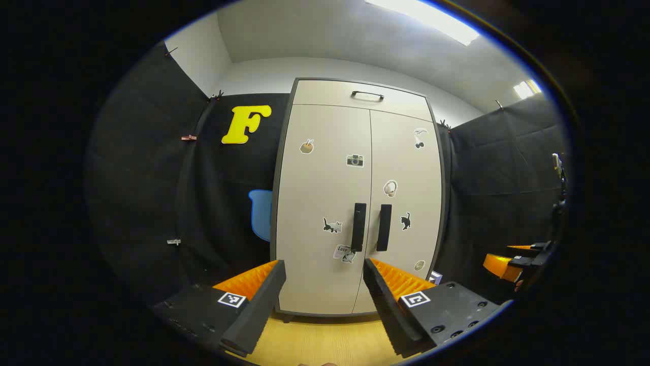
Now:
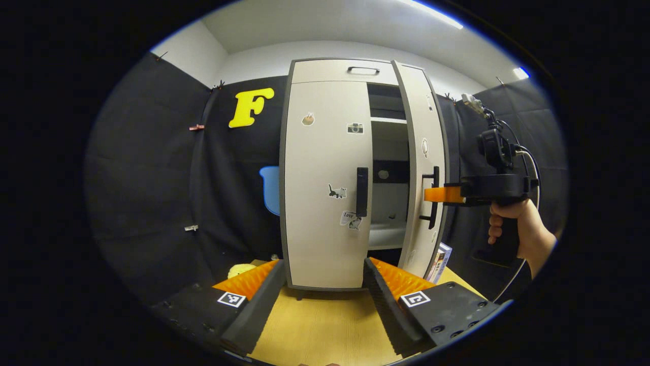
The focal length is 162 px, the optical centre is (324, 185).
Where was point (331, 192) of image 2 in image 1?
[326, 226]
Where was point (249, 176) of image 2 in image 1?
[237, 197]
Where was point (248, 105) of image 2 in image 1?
[243, 122]
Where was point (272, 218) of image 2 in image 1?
[258, 243]
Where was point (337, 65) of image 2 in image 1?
[341, 88]
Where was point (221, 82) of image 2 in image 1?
[220, 92]
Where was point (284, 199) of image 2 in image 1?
[276, 225]
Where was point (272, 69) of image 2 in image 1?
[274, 85]
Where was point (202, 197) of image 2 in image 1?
[188, 212]
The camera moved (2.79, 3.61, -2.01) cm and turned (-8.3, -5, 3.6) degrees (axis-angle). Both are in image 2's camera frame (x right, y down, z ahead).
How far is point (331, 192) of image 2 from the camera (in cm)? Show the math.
Same point in image 1: (326, 226)
Lens distortion: too large to triangulate
Estimated depth ≈ 46.5 cm
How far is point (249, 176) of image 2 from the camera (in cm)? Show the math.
Same point in image 1: (237, 197)
Lens distortion: too large to triangulate
Estimated depth ≈ 85.5 cm
